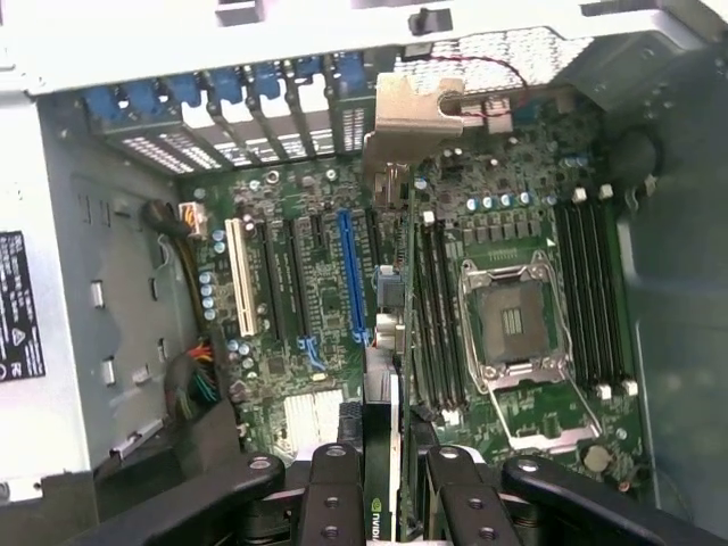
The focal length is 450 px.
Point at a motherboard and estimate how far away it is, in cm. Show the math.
Pixel: (521, 349)
Edges: (229, 361), (623, 287)
Apparent span = √((623 − 229)² + (361 − 287)²) = 401 px
Physical span ≈ 30.5 cm
Depth = focal length × physical span / apparent span = 450 × 30.5 / 401 = 34.2 cm
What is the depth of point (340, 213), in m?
0.33
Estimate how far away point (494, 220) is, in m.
0.34
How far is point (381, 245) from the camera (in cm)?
33.8
